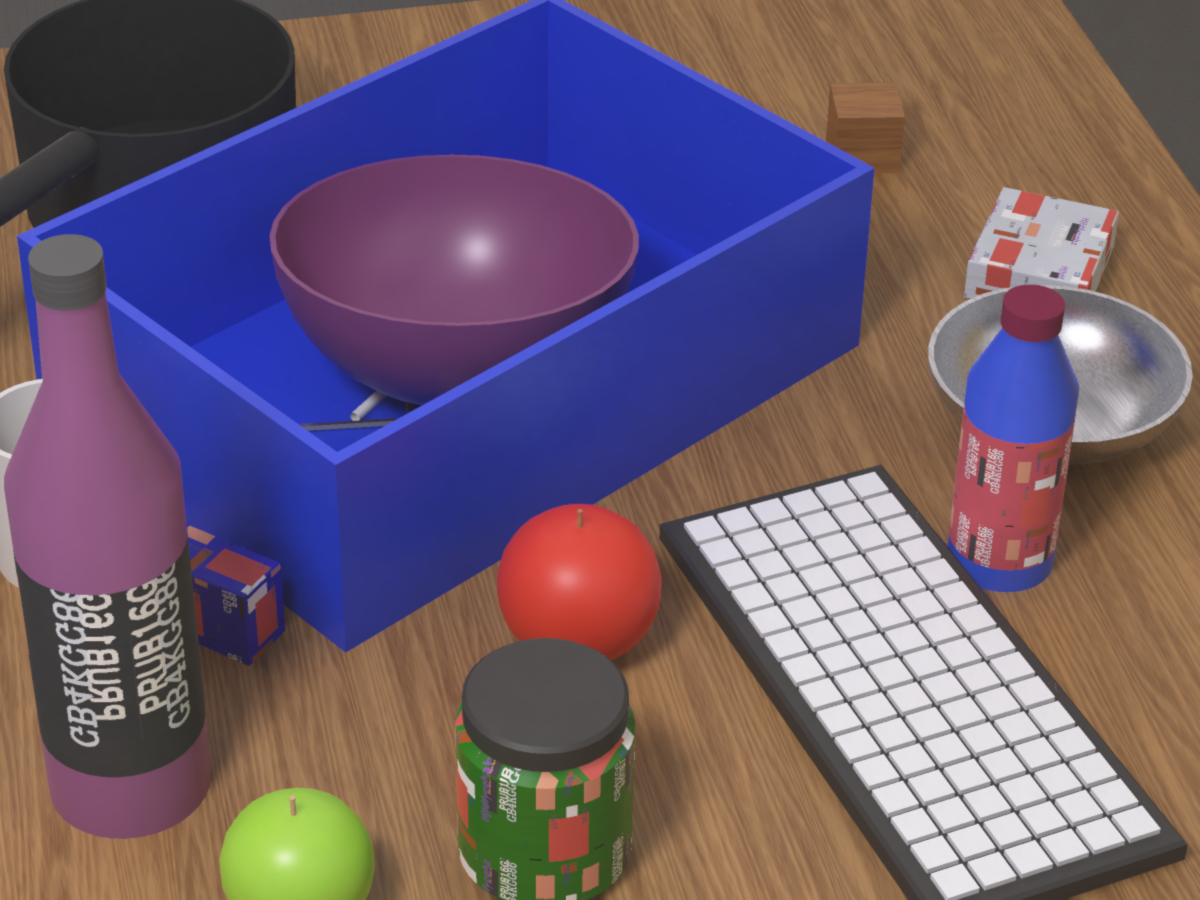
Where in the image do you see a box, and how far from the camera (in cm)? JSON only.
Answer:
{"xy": [1041, 244], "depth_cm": 166.7}

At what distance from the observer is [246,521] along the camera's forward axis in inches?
56.75

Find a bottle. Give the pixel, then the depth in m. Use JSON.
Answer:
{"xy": [1015, 446], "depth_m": 1.407}

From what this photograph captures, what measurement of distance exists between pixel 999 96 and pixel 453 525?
1.935 ft

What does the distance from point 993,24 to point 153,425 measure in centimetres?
87.3

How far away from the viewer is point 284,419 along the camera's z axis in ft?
4.513

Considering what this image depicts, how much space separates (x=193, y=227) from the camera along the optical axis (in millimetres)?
1573

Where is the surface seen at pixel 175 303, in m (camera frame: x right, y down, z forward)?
(-0.236, -0.082, 1.591)

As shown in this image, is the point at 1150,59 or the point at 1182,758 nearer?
the point at 1182,758

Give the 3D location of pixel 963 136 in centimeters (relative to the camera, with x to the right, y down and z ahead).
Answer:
(23.0, -19.8, 180.8)

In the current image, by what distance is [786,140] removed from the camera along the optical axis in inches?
62.62

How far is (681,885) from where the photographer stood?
130.4 centimetres

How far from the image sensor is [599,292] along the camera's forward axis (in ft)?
4.903

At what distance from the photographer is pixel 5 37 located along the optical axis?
12.107ft

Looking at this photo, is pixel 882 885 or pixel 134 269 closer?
pixel 882 885

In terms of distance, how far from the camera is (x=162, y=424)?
4.803 ft

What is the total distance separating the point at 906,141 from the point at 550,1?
0.258 meters

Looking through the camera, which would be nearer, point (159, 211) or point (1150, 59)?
point (159, 211)

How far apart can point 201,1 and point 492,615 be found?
1.658ft
